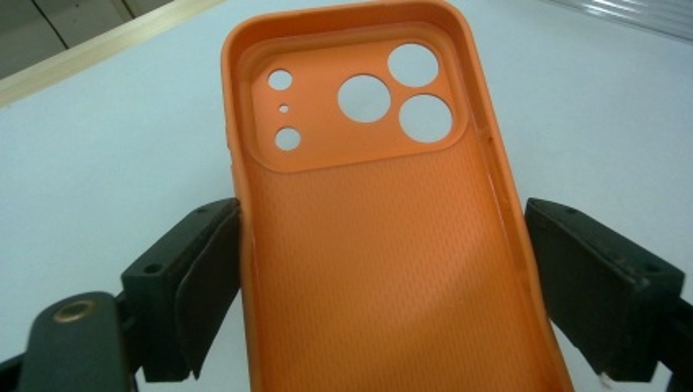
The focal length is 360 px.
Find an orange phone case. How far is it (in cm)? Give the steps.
Location: (393, 306)
Endpoints: (241, 217), (515, 192)
Apparent size = √((515 - 241)² + (217 - 192)²) = 275 px
Actual size ≈ 6.8 cm
Depth = focal length · actual size / apparent size = 360 · 6.8 / 275 = 8.9 cm
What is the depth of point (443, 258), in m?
0.090
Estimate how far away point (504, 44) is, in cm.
25.0
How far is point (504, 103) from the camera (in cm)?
21.8
